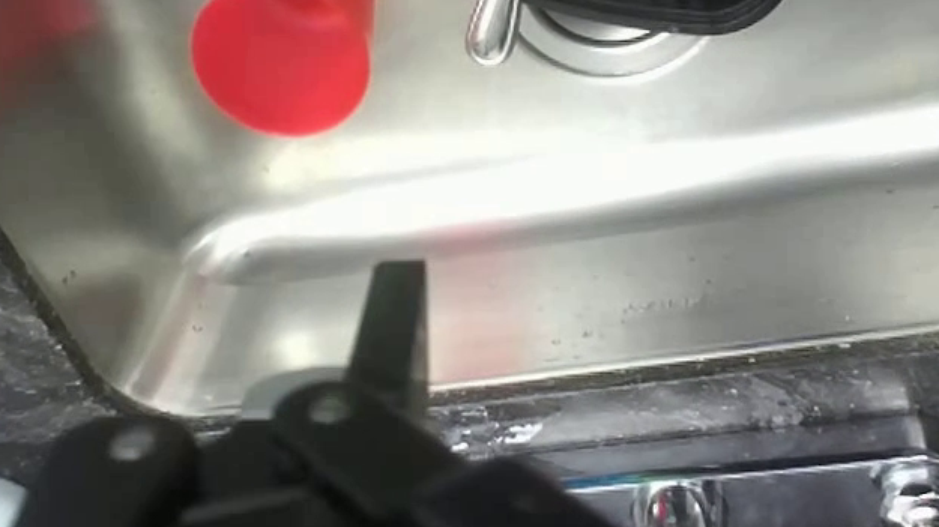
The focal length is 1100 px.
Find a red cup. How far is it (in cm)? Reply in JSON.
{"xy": [280, 39], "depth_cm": 47.0}
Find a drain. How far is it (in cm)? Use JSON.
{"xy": [600, 50], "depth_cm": 55.0}
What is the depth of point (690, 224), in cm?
55.3
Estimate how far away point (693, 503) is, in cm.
51.8
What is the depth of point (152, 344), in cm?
55.5
